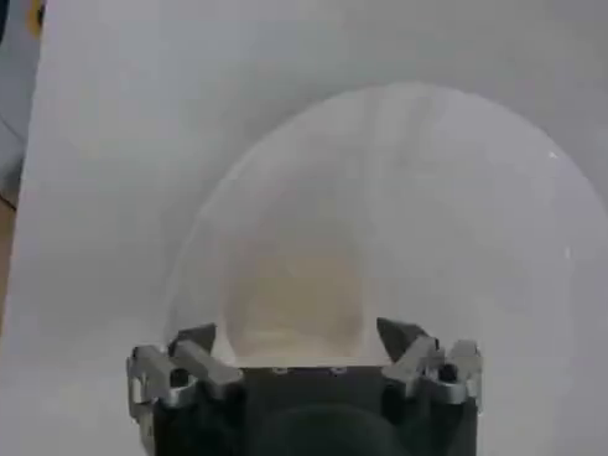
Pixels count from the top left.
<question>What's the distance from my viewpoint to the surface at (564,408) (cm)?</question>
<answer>about 28.2 centimetres</answer>
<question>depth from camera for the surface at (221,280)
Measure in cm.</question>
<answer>about 22.5 centimetres</answer>
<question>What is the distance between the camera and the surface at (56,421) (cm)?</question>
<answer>about 20.9 centimetres</answer>
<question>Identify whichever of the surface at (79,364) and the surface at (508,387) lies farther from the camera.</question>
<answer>the surface at (508,387)</answer>
